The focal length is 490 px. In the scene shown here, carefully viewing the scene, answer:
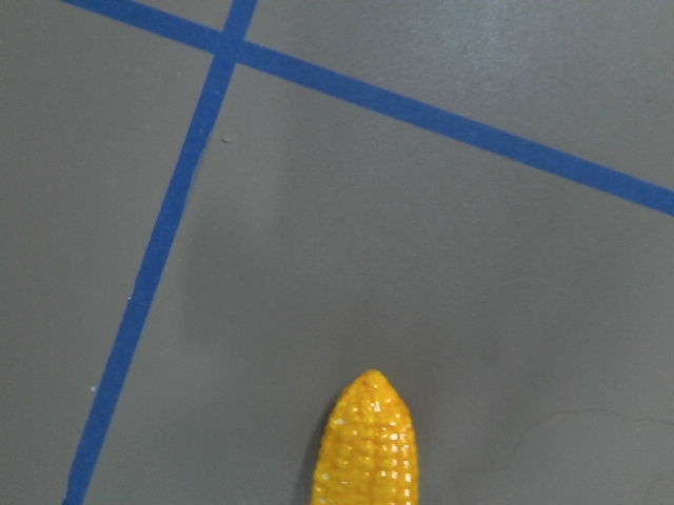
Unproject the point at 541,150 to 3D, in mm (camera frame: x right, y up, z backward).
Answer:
(87, 42, -206)

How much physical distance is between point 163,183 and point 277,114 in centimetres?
5.7

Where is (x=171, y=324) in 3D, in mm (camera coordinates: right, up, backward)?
(-72, -32, -212)

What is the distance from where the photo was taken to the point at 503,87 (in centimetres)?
20.5

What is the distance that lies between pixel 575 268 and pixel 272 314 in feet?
0.431

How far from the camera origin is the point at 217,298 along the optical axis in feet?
0.692

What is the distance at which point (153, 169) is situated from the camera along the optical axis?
20.9cm

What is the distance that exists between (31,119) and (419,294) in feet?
0.605

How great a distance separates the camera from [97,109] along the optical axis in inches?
8.22

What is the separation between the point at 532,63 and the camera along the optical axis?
0.204 m

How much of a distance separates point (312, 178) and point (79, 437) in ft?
0.504

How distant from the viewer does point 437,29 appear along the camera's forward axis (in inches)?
8.06

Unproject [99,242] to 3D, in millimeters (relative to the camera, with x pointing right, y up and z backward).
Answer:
(-103, 4, -211)

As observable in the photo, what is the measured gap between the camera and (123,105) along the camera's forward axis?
0.208m

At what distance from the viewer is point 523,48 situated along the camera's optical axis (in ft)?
0.669

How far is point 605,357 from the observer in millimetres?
208

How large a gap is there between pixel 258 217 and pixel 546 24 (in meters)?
0.146

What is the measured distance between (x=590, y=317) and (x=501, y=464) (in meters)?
0.074
